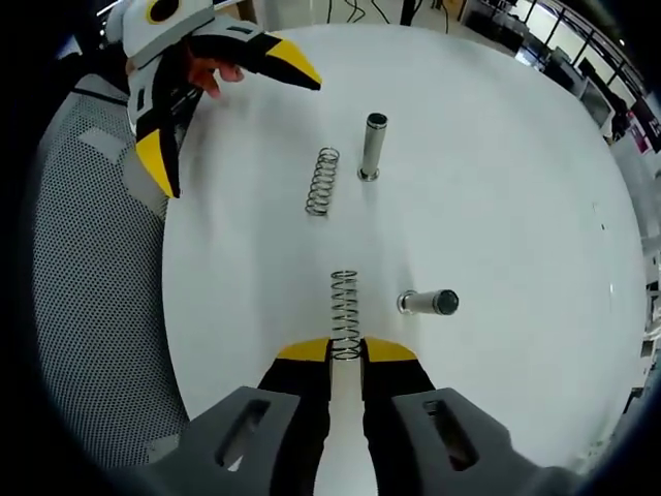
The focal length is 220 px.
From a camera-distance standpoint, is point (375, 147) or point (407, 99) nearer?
point (375, 147)

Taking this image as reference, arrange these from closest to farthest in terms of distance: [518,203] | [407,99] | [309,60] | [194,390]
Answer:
[194,390] < [518,203] < [407,99] < [309,60]

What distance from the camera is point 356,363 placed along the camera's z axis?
5.04 inches

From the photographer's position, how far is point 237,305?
0.14 m

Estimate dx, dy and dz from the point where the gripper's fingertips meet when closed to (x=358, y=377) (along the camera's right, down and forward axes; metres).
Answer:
(0.009, 0.026, 0.000)

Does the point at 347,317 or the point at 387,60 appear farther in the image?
the point at 387,60

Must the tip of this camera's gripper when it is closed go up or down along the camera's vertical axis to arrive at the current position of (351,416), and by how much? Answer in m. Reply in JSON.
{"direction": "down", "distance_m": 0.057}

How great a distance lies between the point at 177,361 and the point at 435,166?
0.28 metres

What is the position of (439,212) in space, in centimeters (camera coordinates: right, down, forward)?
(7.8, -2.5, 15.6)

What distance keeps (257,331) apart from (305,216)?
0.09 meters

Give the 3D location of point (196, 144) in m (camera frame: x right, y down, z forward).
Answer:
(-0.152, -0.108, 0.180)

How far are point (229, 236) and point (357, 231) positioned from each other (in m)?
0.10

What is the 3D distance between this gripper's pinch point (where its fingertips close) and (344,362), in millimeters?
14

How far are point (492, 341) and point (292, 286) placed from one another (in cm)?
15.8

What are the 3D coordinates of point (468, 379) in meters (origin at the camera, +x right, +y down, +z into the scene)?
(0.097, 0.101, 0.120)

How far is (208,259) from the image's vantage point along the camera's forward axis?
14.8 cm

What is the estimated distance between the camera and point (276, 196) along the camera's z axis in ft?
0.53

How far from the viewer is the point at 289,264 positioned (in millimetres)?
146

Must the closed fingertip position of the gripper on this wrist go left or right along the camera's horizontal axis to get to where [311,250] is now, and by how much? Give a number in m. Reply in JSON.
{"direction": "left", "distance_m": 0.023}

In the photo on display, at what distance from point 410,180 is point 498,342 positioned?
151 millimetres

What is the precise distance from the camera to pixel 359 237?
0.495ft

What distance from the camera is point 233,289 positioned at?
14.2 centimetres

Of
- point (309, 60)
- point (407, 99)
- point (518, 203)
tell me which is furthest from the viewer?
point (309, 60)

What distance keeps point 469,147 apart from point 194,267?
27.2 cm

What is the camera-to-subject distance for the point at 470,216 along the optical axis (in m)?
0.15

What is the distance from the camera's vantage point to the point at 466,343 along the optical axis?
0.13m

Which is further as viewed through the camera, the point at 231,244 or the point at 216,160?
the point at 216,160
